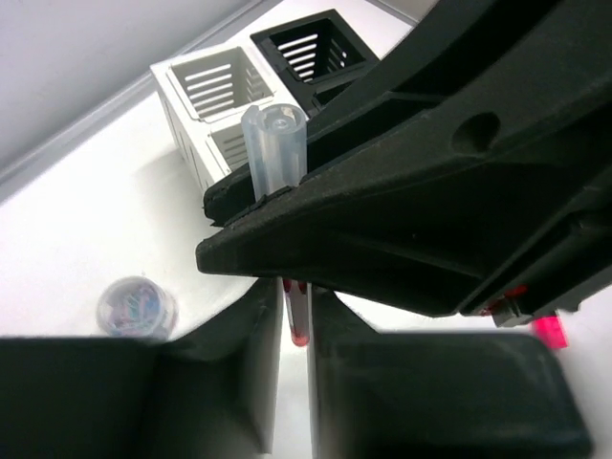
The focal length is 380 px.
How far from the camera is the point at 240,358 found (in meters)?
0.064

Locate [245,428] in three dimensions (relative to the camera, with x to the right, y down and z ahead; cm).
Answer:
(-1.2, 3.7, 7.1)

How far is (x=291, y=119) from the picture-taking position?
91 millimetres

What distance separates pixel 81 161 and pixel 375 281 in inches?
18.19

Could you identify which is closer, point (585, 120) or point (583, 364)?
point (585, 120)

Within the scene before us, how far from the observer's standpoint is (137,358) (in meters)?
0.034

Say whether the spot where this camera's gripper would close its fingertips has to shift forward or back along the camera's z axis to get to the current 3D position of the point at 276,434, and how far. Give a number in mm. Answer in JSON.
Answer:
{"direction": "forward", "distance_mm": 198}

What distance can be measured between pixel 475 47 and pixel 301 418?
352mm

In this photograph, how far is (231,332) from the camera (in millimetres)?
84

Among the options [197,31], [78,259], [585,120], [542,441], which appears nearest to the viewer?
[542,441]

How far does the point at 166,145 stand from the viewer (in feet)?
1.544

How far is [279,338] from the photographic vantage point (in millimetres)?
137

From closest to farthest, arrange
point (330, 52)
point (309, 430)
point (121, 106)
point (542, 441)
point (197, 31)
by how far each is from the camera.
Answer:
point (542, 441) < point (309, 430) < point (330, 52) < point (121, 106) < point (197, 31)

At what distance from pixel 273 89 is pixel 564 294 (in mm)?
320

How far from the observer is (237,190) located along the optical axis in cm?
11.2

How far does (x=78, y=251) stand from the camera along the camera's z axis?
403mm

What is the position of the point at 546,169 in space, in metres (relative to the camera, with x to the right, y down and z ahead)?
(0.047, -0.013, 0.073)

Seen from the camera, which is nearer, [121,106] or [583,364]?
[583,364]

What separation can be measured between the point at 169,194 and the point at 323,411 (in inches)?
16.63

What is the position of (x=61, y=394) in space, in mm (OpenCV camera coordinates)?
(-22, 14, 32)

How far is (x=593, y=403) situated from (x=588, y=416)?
0.052 feet

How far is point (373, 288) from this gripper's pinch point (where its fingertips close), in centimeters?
4.7

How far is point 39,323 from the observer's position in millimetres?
368

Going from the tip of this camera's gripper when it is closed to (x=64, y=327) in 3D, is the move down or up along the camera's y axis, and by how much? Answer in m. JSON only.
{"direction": "down", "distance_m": 0.077}

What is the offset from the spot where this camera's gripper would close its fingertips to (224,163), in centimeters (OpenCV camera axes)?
(-6.5, -7.5, 16.5)

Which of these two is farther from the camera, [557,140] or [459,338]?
[557,140]

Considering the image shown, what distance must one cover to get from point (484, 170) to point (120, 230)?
16.59 inches
